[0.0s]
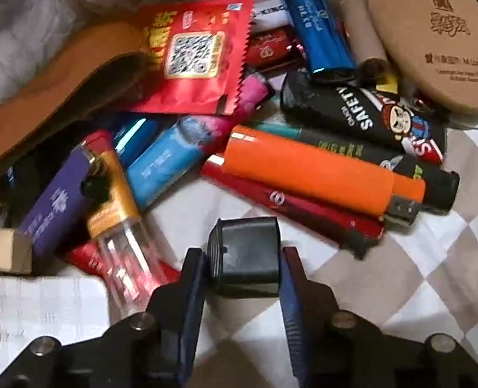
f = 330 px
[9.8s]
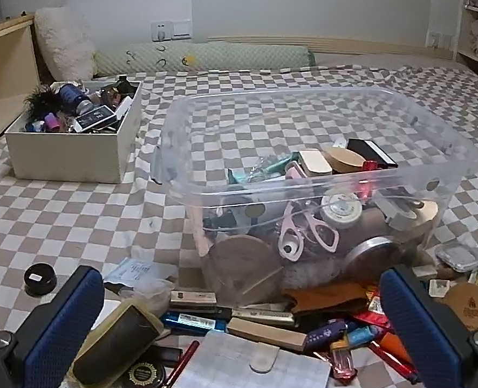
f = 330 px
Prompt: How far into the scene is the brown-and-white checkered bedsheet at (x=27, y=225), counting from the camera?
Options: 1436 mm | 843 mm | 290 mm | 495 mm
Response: 495 mm

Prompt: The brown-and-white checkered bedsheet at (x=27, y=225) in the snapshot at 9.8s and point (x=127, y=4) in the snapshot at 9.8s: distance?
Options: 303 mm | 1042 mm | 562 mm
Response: 1042 mm

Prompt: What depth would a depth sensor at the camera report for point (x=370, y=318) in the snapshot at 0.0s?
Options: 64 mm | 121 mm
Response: 121 mm

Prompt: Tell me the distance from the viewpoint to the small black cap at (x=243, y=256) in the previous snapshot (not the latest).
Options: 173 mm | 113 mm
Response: 113 mm

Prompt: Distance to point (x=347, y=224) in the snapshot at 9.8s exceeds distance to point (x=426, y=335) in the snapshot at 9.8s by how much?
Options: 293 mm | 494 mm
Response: 293 mm

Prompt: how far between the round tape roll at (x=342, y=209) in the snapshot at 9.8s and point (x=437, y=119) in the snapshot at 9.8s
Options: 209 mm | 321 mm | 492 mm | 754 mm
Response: 209 mm

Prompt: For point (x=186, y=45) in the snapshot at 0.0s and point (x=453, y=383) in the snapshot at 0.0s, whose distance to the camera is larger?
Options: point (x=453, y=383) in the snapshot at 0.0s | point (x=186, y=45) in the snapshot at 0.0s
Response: point (x=186, y=45) in the snapshot at 0.0s

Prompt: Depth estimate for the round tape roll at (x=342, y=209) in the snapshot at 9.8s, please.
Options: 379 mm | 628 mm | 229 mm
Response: 379 mm

